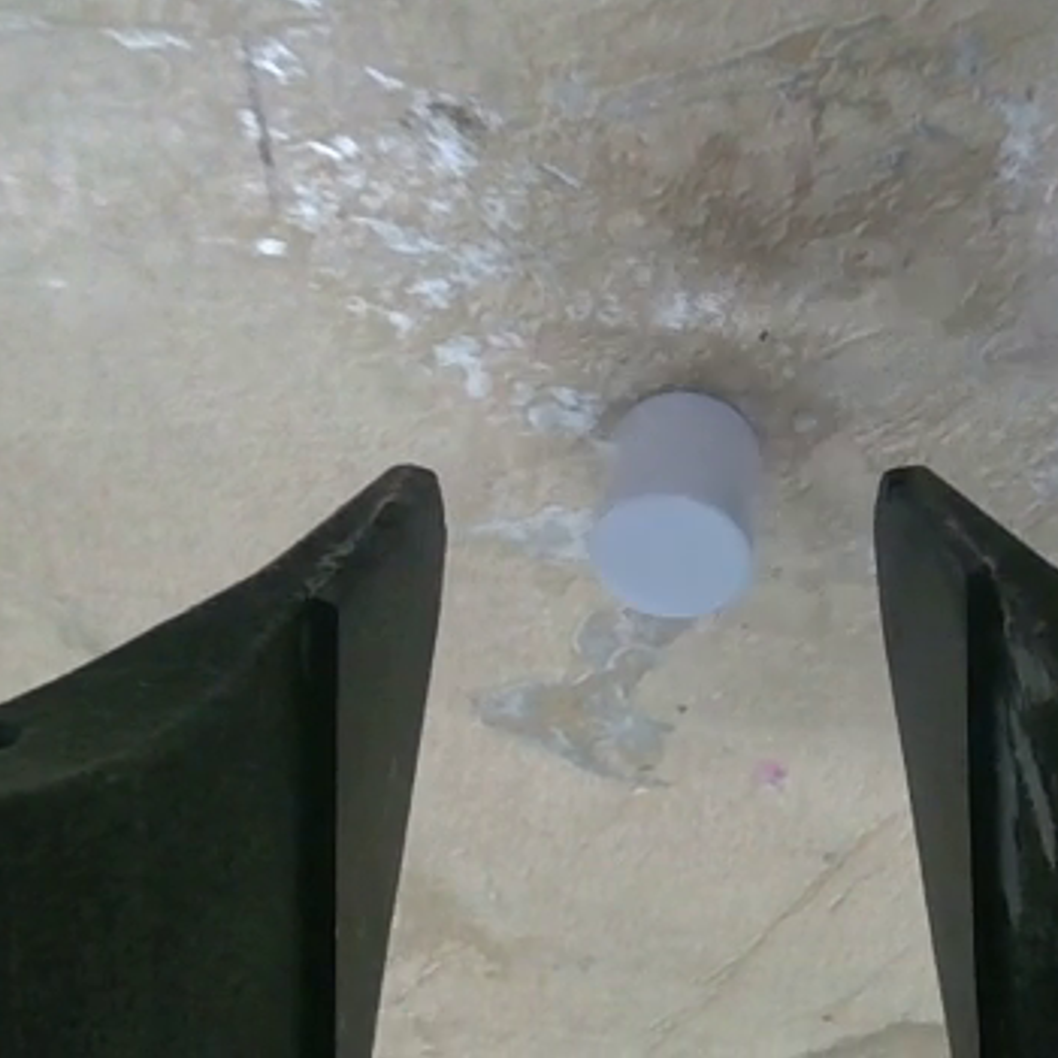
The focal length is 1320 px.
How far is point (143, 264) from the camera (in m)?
0.165
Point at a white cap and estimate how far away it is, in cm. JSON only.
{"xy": [672, 545], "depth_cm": 15.6}
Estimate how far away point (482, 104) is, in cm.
14.9
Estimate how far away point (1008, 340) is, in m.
0.160
